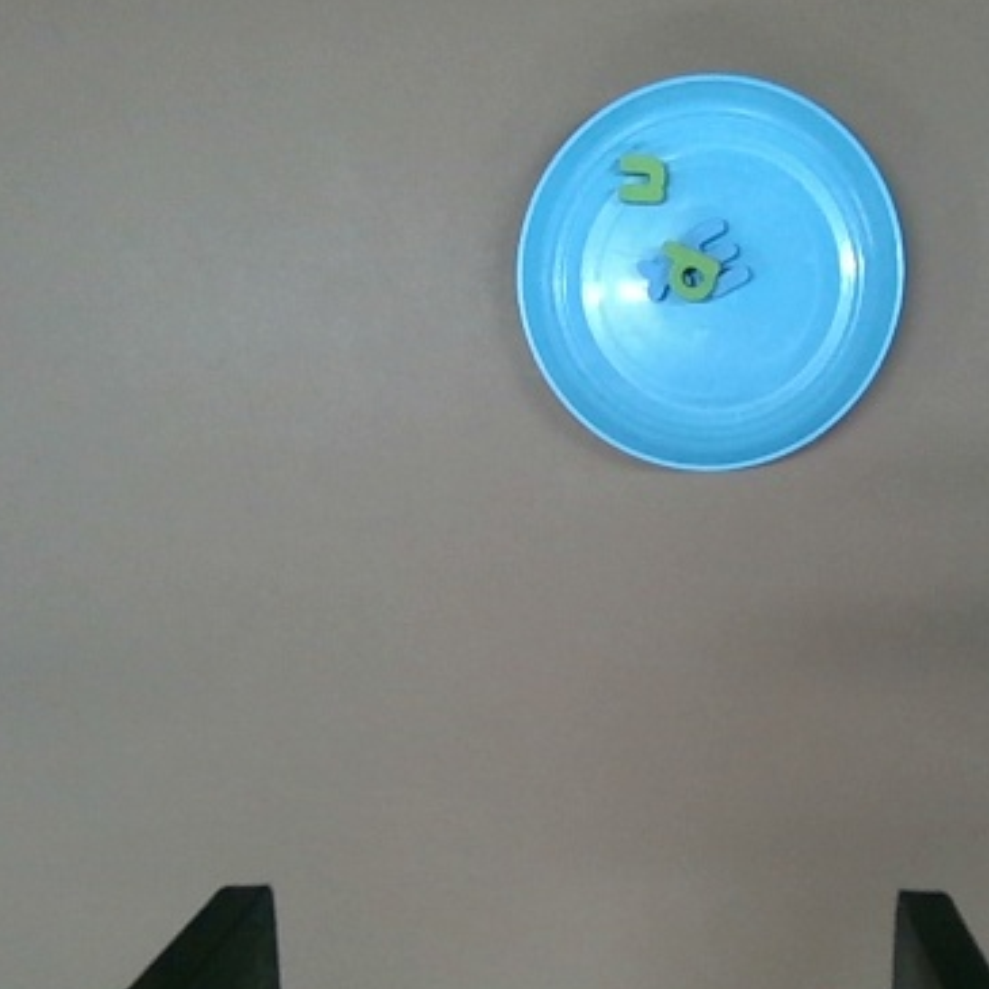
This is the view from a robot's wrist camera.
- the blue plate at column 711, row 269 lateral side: Right.
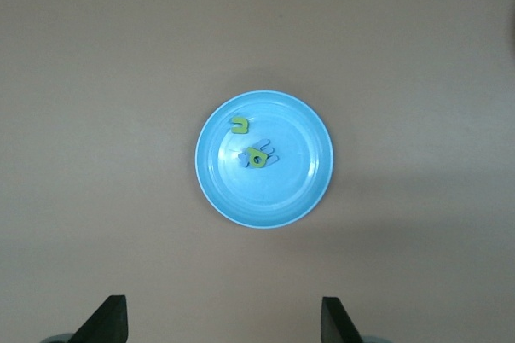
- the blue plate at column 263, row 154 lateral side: Right.
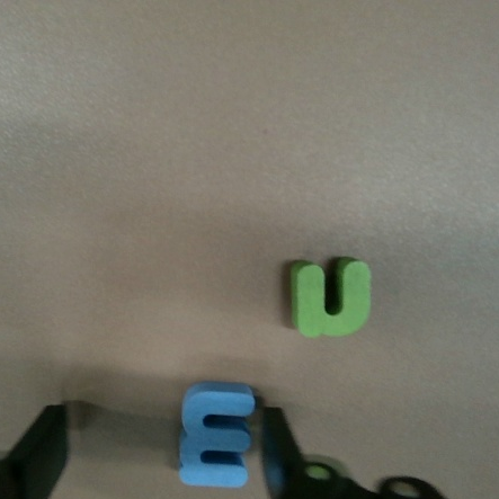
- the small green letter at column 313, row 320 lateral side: Right.
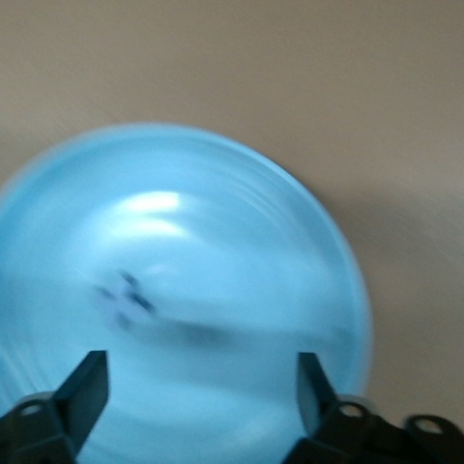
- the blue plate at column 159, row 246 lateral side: Left.
